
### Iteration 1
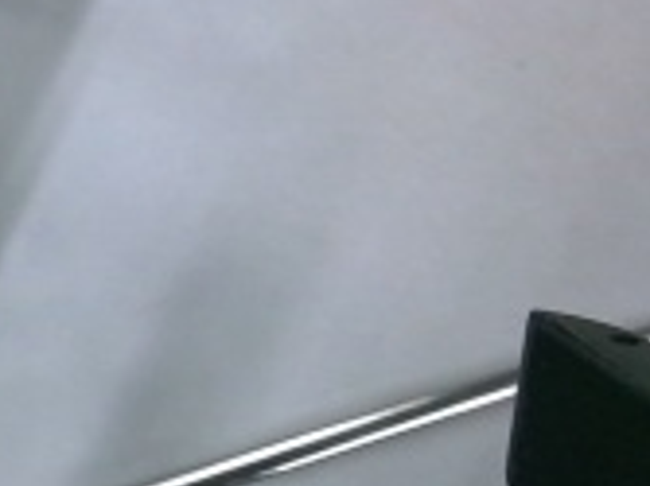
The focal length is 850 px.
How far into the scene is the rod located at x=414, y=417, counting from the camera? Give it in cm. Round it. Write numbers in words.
seventeen centimetres

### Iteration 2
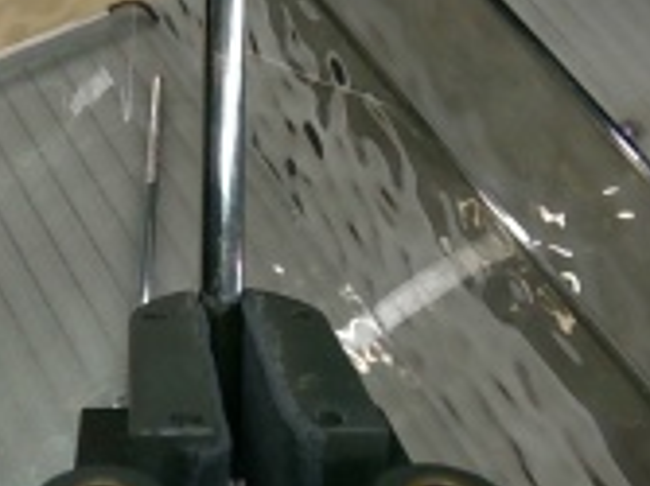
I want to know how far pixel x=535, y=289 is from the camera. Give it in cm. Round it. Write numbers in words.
eighteen centimetres
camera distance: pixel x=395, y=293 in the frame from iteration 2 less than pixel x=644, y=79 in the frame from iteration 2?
yep
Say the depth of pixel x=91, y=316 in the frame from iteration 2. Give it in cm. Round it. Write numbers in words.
twenty-three centimetres
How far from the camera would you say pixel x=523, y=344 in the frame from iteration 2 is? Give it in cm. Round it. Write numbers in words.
nineteen centimetres
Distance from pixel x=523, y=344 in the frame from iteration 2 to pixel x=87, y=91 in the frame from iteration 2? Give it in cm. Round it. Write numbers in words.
sixteen centimetres
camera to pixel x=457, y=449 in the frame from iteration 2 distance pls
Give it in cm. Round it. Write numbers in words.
twenty-three centimetres
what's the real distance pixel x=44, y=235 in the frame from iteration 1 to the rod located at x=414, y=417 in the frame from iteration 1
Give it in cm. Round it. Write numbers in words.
eight centimetres
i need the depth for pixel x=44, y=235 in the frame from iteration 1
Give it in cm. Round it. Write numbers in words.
sixteen centimetres
